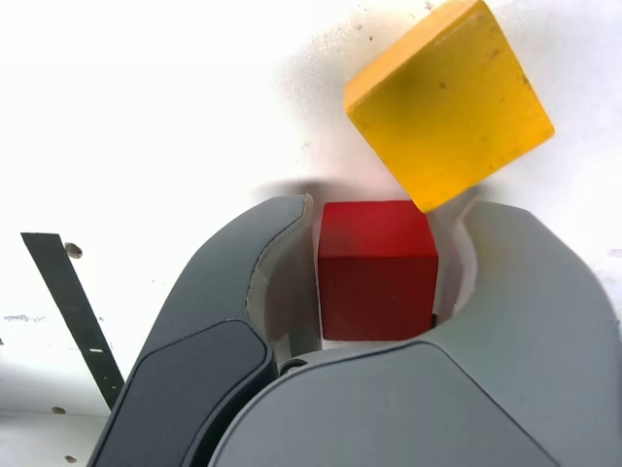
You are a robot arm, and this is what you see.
The yellow cube at (452,107) appears at a camera distance of 9.9 centimeters.
Measured point to point, point (87,232) and the yellow cube at (452,107) are 16.6 centimeters apart.
The estimated distance from point (223,359) to point (306,56) is 10.6 centimeters.
